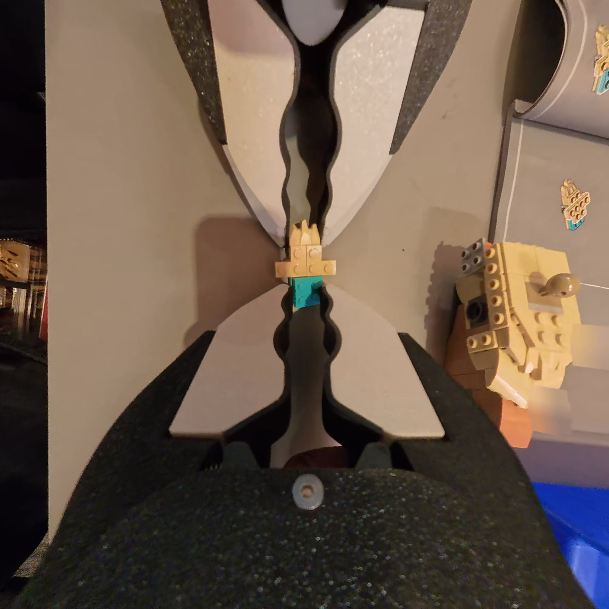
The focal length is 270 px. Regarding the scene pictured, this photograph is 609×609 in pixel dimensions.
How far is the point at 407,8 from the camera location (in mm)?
84

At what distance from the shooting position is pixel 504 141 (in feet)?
0.547

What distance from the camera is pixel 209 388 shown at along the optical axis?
74 millimetres

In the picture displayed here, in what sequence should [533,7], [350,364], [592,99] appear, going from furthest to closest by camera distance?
[533,7] → [592,99] → [350,364]

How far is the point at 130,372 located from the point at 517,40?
0.309m

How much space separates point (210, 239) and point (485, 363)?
0.155 m

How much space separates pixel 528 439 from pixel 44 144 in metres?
0.319

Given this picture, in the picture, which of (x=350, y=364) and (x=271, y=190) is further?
(x=271, y=190)

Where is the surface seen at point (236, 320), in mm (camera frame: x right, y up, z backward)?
(-26, -6, -101)

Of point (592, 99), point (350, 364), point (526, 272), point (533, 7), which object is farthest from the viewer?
point (533, 7)

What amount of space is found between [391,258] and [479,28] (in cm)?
15.4

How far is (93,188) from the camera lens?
0.486 ft

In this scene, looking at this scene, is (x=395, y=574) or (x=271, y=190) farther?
(x=271, y=190)

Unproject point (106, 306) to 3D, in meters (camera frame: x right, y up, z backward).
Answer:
(-0.109, -0.001, -0.148)

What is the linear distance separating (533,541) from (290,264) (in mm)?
121

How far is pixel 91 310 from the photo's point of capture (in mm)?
148

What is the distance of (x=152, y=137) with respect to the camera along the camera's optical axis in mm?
151

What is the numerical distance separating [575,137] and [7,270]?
365 millimetres

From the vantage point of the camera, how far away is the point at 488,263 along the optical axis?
126mm

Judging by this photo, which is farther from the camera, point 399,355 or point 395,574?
point 399,355

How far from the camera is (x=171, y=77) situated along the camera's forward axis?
0.498 ft

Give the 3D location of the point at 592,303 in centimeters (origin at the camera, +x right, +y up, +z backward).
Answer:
(18.5, 0.1, -16.9)

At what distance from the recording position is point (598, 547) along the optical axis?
0.109 metres
